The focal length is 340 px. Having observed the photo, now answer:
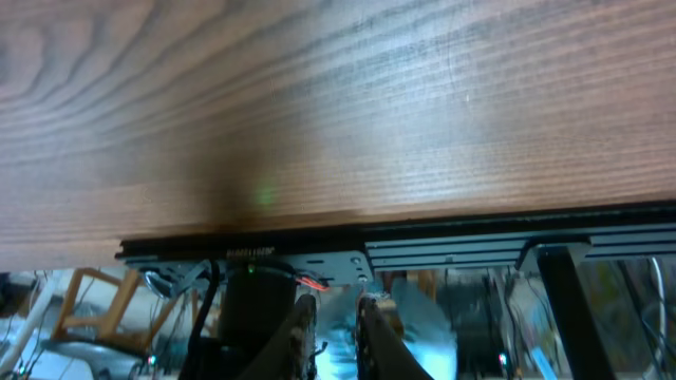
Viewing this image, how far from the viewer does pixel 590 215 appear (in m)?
0.265

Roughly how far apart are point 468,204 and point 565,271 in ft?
0.307

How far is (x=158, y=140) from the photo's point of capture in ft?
0.755

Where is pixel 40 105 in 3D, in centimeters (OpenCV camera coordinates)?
(-18.4, -5.3, 20.9)

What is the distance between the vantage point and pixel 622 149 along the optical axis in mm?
211

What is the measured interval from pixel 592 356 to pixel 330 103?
0.239 m

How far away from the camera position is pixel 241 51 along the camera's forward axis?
172mm

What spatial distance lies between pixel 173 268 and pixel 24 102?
189 millimetres

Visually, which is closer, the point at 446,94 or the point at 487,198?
the point at 446,94

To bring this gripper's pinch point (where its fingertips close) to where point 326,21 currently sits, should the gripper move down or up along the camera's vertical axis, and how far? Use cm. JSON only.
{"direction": "up", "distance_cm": 11.2}

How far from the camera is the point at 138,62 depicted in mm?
181

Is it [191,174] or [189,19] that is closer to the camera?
[189,19]

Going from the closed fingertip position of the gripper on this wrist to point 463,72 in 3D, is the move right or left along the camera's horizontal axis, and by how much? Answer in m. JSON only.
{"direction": "right", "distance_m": 0.064}

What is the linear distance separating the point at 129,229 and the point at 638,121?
414 millimetres

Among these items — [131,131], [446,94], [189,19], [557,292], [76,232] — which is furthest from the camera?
[76,232]

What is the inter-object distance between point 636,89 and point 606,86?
0.051 ft

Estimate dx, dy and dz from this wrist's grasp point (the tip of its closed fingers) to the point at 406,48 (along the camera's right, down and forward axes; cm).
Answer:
(3.3, -10.3, 7.0)

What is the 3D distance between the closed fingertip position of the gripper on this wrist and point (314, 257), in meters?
0.206

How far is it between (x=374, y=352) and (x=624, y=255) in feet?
1.080

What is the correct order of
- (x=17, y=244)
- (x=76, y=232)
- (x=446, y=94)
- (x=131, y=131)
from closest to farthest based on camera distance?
(x=446, y=94) → (x=131, y=131) → (x=76, y=232) → (x=17, y=244)

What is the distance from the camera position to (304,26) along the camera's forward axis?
16.0 centimetres

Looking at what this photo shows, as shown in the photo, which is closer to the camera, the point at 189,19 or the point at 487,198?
the point at 189,19

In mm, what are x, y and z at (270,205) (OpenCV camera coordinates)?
(-57, 12, 287)

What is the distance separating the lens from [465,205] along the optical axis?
0.888 feet

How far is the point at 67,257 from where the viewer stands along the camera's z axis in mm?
407

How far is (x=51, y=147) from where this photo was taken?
24.2 cm

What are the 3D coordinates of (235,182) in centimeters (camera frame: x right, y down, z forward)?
(-8.0, -0.7, 26.4)
